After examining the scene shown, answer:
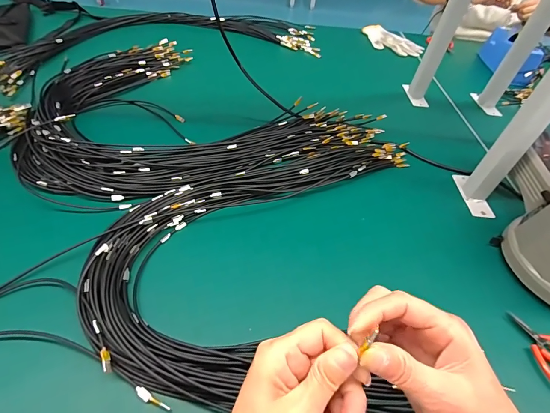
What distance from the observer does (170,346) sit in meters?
0.369

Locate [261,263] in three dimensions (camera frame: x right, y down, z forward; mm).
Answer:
(-23, 88, 540)

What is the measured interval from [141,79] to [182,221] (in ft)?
1.479

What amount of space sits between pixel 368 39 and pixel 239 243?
870mm

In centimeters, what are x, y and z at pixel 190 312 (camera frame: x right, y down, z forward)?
(-11.9, 14.5, 47.9)

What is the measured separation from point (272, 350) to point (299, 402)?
0.031m

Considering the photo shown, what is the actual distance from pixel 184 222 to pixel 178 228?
0.043ft

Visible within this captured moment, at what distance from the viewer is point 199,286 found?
494 millimetres

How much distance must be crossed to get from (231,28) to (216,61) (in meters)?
0.225

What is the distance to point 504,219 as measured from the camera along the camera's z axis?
0.558 meters

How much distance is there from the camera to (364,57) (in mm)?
967

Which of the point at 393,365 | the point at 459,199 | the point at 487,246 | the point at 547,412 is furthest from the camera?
the point at 459,199

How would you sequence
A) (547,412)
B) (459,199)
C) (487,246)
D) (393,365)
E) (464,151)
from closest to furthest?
(393,365)
(547,412)
(487,246)
(459,199)
(464,151)

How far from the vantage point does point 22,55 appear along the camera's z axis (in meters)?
0.752

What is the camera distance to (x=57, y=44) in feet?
2.648

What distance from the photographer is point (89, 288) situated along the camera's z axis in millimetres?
404

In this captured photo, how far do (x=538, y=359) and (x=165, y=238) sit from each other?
1.606 feet

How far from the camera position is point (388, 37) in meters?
1.074

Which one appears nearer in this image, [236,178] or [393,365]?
[393,365]

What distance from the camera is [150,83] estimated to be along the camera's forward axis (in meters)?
0.763

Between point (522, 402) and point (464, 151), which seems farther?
point (464, 151)

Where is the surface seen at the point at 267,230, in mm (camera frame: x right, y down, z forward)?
(-13, 37, 550)

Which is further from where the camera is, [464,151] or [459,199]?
[464,151]
